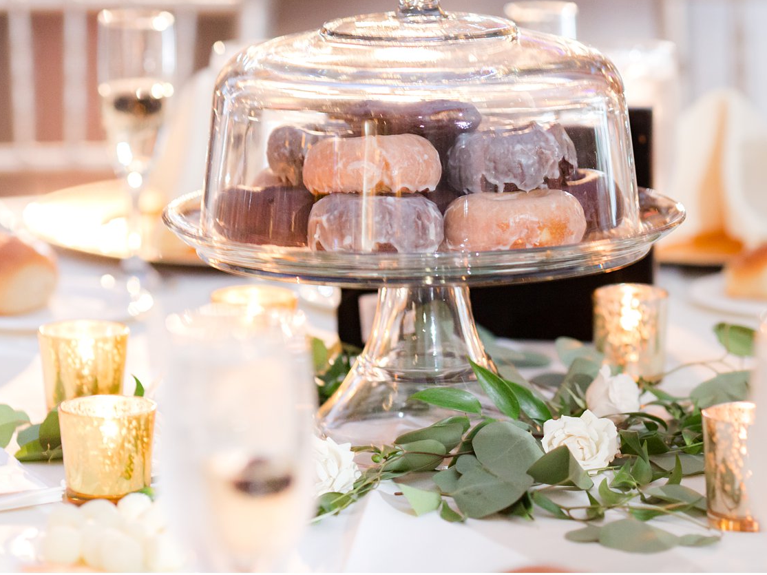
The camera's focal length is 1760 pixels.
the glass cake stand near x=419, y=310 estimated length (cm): 27.1
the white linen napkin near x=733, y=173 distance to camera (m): 1.384
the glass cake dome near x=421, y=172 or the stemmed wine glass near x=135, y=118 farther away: stemmed wine glass
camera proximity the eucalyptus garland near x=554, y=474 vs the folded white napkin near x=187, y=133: eucalyptus garland
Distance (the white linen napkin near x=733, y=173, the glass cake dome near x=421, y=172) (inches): 19.6
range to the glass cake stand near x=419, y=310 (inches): 40.5
